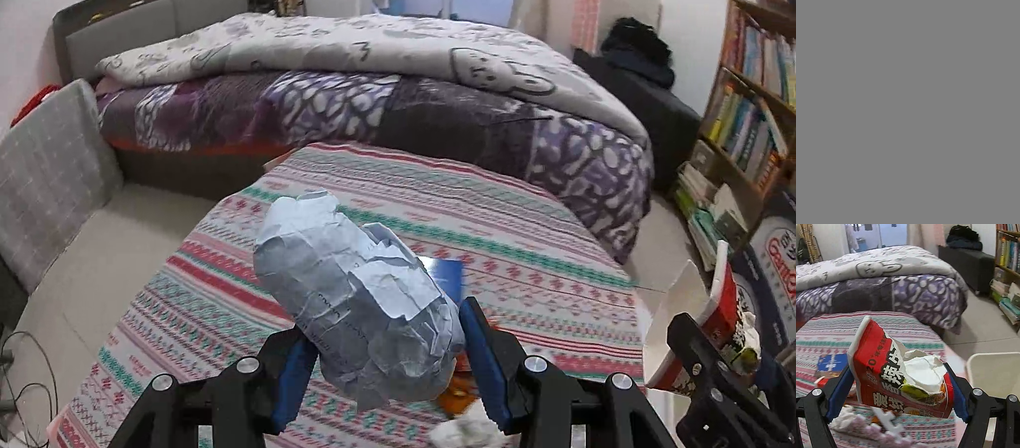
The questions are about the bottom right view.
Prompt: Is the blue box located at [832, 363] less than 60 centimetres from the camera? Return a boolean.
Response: True

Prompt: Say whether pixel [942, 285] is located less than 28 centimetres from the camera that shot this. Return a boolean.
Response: False

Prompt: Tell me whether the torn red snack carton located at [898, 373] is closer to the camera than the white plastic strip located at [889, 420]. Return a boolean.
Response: True

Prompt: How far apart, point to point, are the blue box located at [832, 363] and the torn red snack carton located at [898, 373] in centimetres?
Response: 27.8 centimetres

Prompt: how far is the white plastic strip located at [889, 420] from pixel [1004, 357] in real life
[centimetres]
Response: 33.8 centimetres

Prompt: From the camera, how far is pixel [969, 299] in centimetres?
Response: 110.0 centimetres

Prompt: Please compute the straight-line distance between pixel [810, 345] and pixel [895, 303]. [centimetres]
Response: 34.7 centimetres

